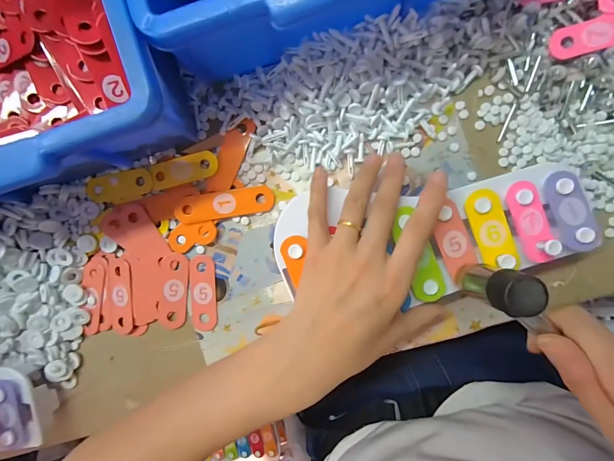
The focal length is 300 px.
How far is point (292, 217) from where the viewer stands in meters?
0.23

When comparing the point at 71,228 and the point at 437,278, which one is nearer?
the point at 437,278

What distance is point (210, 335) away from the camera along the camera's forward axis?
27.1cm

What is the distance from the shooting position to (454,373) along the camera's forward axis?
10.45 inches

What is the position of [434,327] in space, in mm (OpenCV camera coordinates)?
(110, 84, 256)

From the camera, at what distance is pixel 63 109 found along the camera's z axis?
0.25 m

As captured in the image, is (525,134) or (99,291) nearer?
(525,134)

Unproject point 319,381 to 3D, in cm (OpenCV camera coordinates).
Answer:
(0.8, 9.3, 18.2)

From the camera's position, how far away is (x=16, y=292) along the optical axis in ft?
0.84

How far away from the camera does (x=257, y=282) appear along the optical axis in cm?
26.7

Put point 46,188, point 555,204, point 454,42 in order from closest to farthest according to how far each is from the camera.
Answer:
point 555,204
point 454,42
point 46,188

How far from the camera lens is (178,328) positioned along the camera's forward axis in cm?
27.2

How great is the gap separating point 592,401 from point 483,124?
19.9cm

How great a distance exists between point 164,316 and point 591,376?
0.987 ft

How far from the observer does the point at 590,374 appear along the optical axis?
6.13 inches

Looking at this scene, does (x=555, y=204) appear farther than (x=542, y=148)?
No

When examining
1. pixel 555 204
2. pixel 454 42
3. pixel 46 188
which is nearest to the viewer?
pixel 555 204

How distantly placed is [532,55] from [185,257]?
33.5 cm

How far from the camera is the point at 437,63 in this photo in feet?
0.76

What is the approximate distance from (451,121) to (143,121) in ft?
0.76

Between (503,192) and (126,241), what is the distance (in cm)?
30.8

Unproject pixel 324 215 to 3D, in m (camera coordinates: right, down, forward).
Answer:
(0.013, -0.010, 0.209)

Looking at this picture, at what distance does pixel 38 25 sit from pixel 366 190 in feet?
0.89
